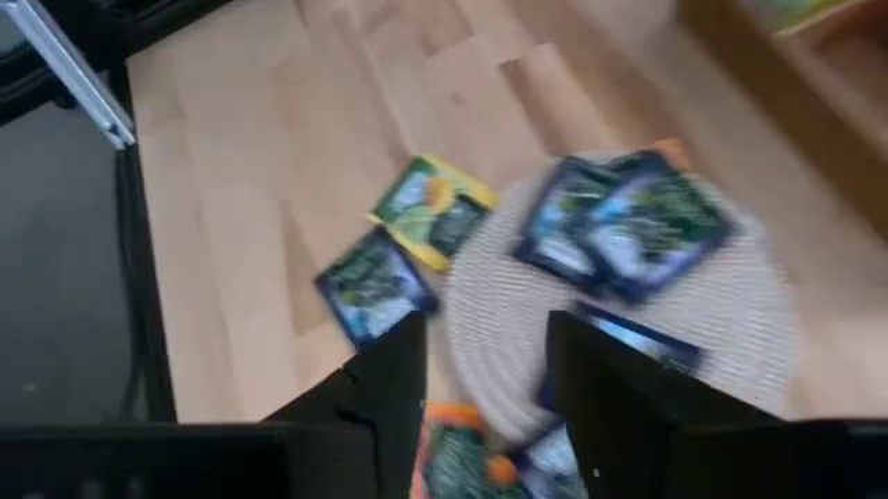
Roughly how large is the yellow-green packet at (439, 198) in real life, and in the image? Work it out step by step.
True span ≈ 6.6 cm
Edge pixels: (404, 246), (460, 172)
Apparent span = √((460 − 404)² + (246 − 172)²) = 93 px
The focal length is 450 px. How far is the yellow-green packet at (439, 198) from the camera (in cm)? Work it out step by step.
Depth = focal length × true span / apparent span = 450 × 6.6 / 93 = 31.9 cm
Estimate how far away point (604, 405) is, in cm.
7.5
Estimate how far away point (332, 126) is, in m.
0.365
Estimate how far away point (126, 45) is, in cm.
44.0
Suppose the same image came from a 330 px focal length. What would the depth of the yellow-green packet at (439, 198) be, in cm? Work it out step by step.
Depth = focal length × true span / apparent span = 330 × 6.6 / 93 = 23.4 cm
